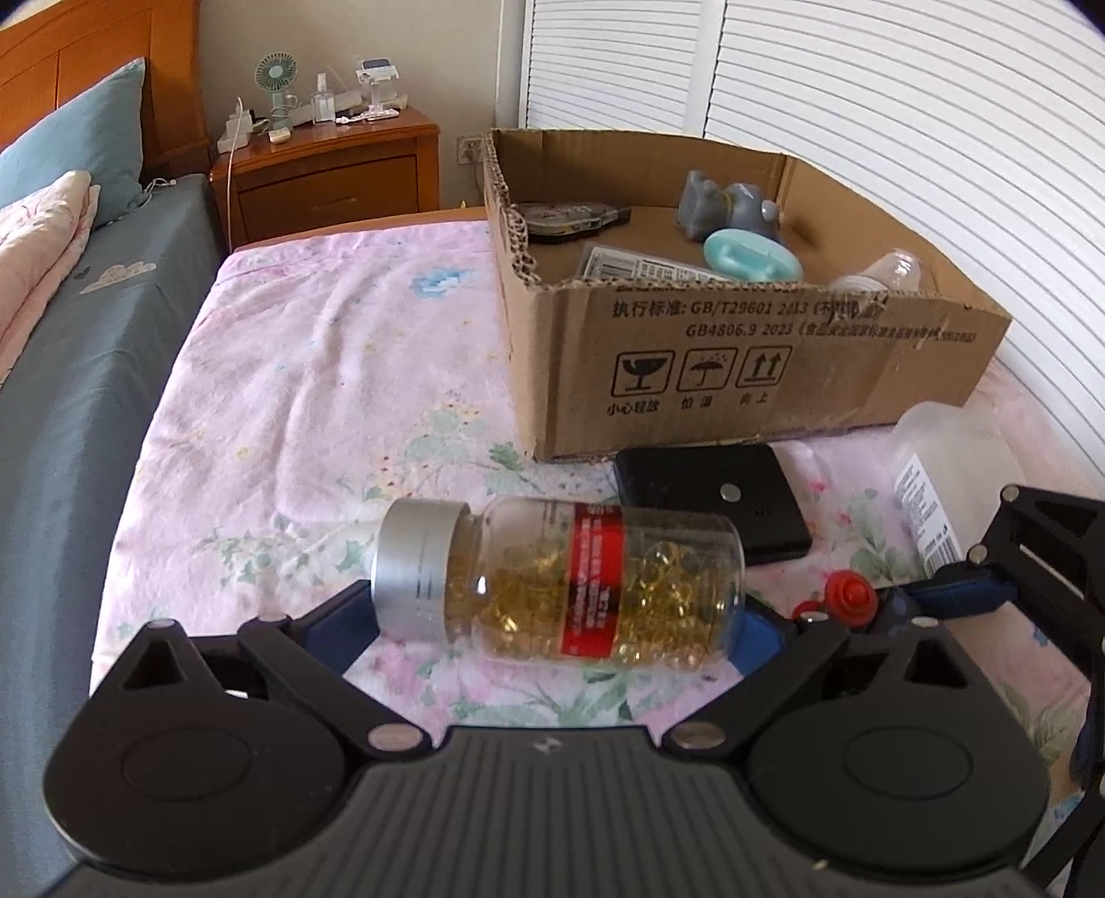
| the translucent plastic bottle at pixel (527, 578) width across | 3.9cm |
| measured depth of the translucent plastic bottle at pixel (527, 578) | 11.5cm |
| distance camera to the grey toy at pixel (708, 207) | 29.3cm |
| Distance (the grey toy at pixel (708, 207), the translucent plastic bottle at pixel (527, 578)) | 28.4cm |
